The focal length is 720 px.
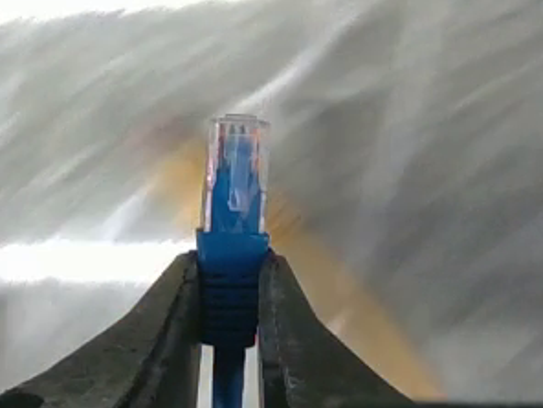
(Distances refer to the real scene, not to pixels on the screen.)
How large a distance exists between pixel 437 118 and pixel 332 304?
5.2 cm

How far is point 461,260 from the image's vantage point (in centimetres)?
17.1

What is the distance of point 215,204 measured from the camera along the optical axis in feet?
0.450

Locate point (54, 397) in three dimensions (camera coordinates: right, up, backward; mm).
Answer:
(-23, -21, -77)

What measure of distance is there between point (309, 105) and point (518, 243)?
2.27 inches

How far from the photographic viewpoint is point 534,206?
0.540 feet

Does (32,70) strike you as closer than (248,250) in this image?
No

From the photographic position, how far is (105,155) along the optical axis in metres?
0.181

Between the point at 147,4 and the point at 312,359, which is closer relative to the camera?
the point at 312,359

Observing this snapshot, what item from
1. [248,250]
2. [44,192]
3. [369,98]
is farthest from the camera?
[44,192]

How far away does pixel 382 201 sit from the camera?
0.171m

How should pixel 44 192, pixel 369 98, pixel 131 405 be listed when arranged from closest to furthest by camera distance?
pixel 131 405, pixel 369 98, pixel 44 192

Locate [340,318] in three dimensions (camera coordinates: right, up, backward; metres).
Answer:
(0.017, -0.028, -0.181)

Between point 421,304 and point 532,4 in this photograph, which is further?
point 421,304

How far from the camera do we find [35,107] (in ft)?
0.595

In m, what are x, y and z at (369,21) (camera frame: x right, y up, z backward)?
(0.022, 0.041, -0.160)

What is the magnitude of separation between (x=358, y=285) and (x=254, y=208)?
2.00 inches

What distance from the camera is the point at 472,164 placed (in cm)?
16.5

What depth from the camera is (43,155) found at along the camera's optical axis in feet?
0.605

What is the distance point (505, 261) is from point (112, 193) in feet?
0.319

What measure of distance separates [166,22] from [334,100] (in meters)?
0.044

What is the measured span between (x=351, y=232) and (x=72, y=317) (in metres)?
0.080

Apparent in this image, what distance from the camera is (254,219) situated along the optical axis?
138mm
